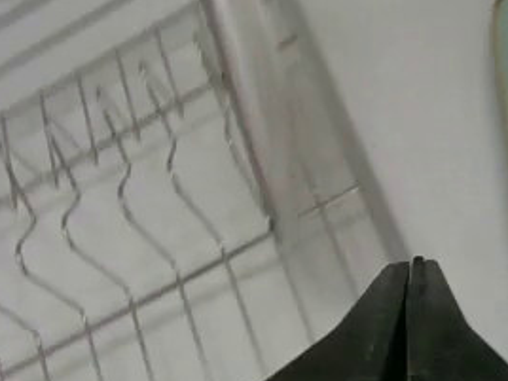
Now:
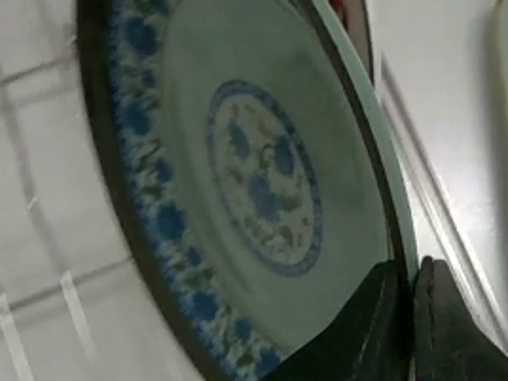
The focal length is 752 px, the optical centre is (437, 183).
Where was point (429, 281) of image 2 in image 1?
on the gripper
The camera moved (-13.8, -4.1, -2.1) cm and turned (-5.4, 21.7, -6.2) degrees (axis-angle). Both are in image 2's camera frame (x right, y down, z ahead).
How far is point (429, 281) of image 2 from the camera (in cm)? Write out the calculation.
In image 1: it moves with the camera, so can't triangulate
Depth ≈ 13.0 cm
